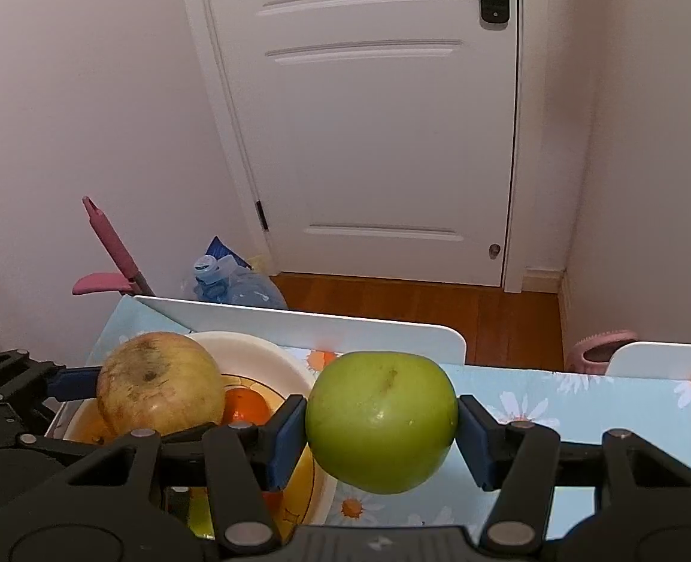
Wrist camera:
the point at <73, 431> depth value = 261 mm
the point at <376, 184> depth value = 1240 mm
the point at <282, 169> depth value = 1285 mm
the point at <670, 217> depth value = 504 mm
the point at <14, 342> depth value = 638 mm
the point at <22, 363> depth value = 195 mm
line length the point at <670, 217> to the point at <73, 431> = 722 mm
